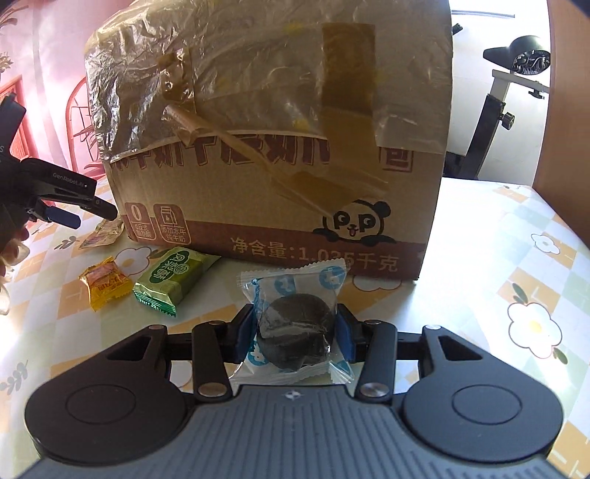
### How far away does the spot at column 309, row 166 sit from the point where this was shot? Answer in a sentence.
The spot at column 309, row 166 lies at roughly 161 mm from the camera.

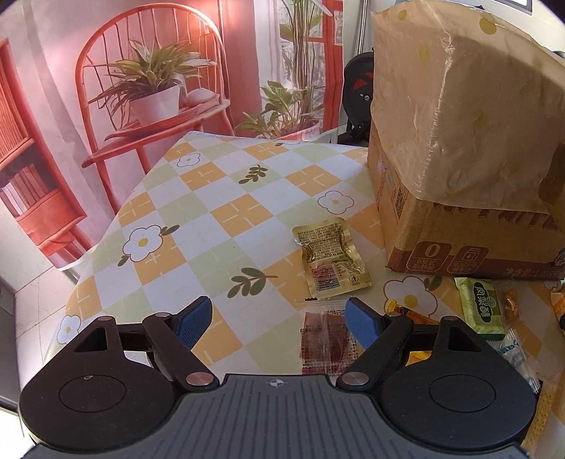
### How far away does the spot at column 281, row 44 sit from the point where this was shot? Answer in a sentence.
The spot at column 281, row 44 lies at roughly 666 mm from the camera.

